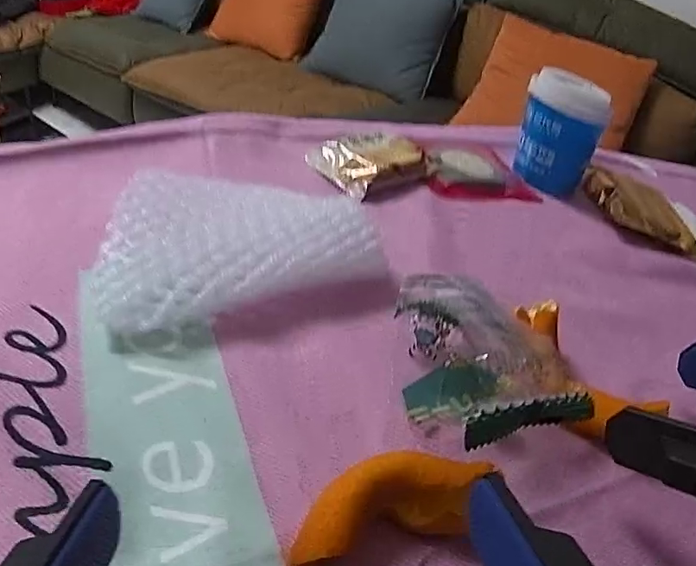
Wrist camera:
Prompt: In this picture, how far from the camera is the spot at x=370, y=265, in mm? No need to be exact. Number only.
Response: 222

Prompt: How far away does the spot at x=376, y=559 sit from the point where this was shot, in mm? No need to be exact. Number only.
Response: 134

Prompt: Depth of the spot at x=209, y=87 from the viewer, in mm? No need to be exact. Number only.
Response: 1312

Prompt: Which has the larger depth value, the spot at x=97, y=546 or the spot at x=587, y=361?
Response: spot at x=587, y=361

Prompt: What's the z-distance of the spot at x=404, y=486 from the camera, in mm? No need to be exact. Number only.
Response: 132

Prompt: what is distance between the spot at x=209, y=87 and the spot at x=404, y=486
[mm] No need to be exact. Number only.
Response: 1366

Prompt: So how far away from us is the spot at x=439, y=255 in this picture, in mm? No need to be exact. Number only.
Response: 256

